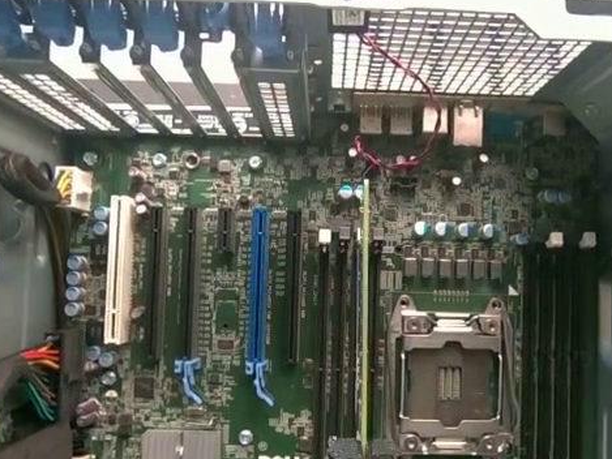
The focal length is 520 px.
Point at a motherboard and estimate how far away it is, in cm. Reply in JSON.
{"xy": [256, 279], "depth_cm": 30.4}
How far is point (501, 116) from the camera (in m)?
0.31
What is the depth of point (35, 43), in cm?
20.5
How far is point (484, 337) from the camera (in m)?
0.31
